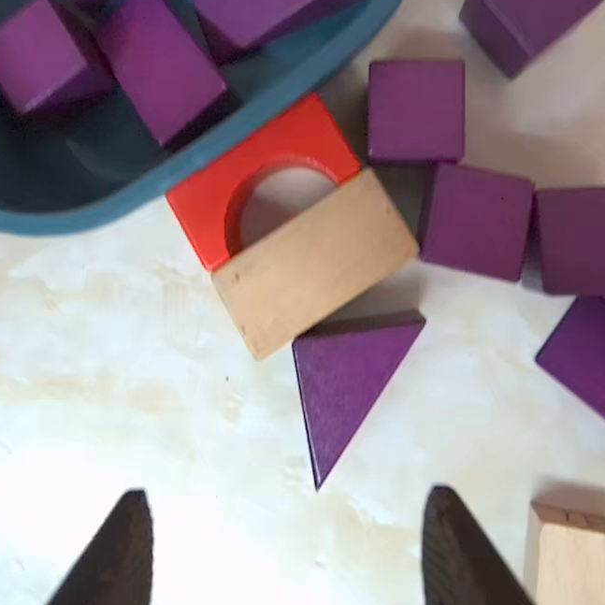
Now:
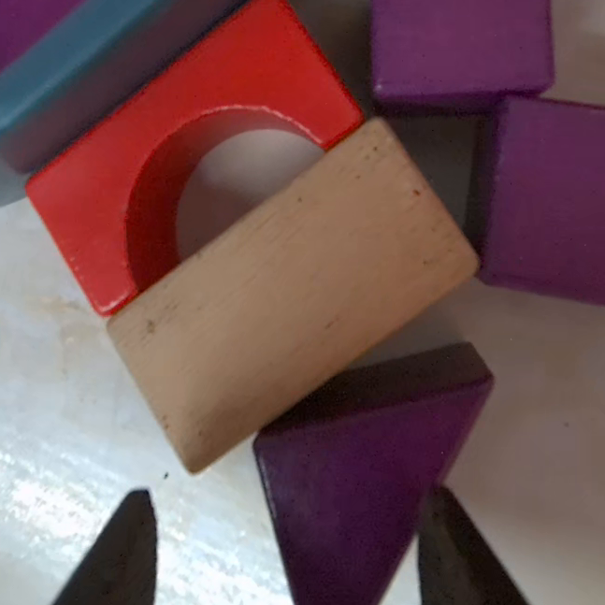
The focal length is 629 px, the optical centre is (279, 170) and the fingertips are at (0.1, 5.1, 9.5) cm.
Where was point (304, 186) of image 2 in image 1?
[325, 204]
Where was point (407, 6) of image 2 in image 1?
[389, 109]
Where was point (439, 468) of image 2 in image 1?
[394, 367]
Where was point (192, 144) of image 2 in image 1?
[258, 175]
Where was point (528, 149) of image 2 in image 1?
[449, 190]
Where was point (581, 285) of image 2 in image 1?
[471, 264]
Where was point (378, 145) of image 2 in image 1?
[368, 183]
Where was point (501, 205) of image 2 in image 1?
[433, 219]
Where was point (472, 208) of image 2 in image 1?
[418, 219]
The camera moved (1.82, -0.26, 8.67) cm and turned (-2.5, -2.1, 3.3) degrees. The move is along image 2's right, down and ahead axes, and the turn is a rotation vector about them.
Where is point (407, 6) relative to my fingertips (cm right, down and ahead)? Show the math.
Match in image 1: (389, 109)
Lens distortion: small
With the camera's turn undone = (389, 109) rotated by (2.5, 2.1, -3.3) degrees = (409, 74)
Parallax in y = 74 - 6 = 68 px
Pixels from centre = 74 - 170 = -96 px
Depth = (focal length * move down - pixels from centre * move ahead) / parallax = (629 * (-0.26) - (-96) * 8.67) / 68 = (-163.54 - (-832.32)) / 68 = 668.78 / 68 = 9.8 cm
Right of the camera ~ 2.0 cm
Down from the camera ~ -2.4 cm
Offset = (right, down, depth) - fingertips = (2.0, -2.4, 9.8) - (0.1, 5.1, 9.5) = (1.9, -7.5, 0.3) cm
Between the fingers? no
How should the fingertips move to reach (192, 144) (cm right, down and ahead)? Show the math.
Match in image 1: (258, 175)
Lens distortion: small
With the camera's turn undone = (258, 175) rotated by (2.5, 2.1, -3.3) degrees = (281, 148)
Parallax in x = 281 - 192 = 89 px
Pixels from centre = 281 - 279 = 2 px
Depth = (focal length * move right - pixels from centre * move ahead) / parallax = (629 * 1.82 - 2 * 8.67) / 89 = (1144.78 - 17.34) / 89 = 1127.44 / 89 = 12.7 cm
Right of the camera = (x - centre x) * depth / focal length = (192 - 279) * 12.7 / 629 = -1.8 cm
Down from the camera = (y - centre y) * depth / focal length = (144 - 170) * 12.7 / 629 = -0.5 cm
Offset = (right, down, depth) - fingertips = (-1.8, -0.5, 12.7) - (0.1, 5.1, 9.5) = (-1.9, -5.6, 3.2) cm
Between the fingers? no
